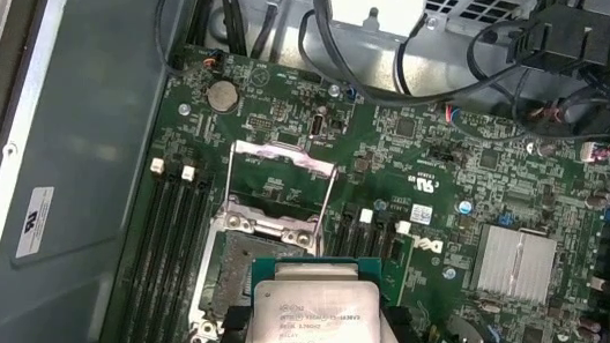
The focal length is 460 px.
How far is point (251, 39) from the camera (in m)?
0.33
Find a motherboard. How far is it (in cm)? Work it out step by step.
Position in the image: (482, 229)
Edge pixels: (136, 200), (589, 300)
Span in the image = √((589 − 136)² + (300 − 200)²) = 464 px
Actual span ≈ 30.3 cm
Depth = focal length × actual span / span in the image = 460 × 30.3 / 464 = 30.0 cm
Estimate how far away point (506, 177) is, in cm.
30.0
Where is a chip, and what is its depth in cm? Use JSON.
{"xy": [407, 125], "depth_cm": 30.4}
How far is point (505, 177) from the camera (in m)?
0.30
